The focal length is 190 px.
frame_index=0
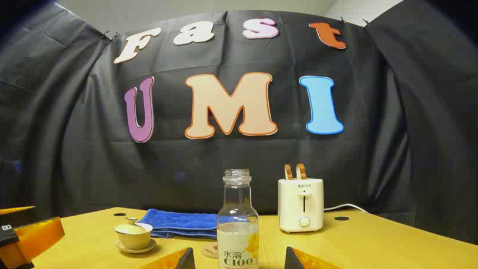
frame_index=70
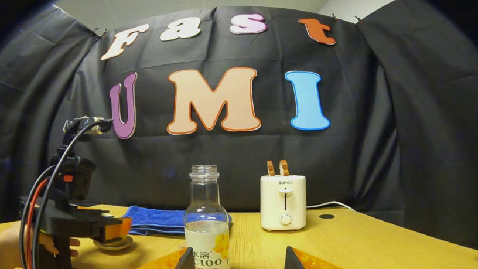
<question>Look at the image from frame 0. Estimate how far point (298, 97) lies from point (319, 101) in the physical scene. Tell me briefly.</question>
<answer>They're about 4 in apart.</answer>
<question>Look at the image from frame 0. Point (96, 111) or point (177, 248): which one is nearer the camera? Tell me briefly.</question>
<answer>It's point (177, 248).</answer>
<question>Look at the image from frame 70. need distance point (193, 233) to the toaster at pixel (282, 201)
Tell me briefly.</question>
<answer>It's about 12 in.</answer>
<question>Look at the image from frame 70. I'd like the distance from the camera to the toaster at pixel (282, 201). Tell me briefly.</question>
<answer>It's roughly 17 in from the lens.</answer>
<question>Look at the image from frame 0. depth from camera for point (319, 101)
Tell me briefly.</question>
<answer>Somewhere near 28 in.</answer>
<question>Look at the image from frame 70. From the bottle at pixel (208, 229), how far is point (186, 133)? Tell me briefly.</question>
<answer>Best guess: 21 in.</answer>
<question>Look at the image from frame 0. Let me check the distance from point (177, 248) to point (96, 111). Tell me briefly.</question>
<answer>About 35 in apart.</answer>
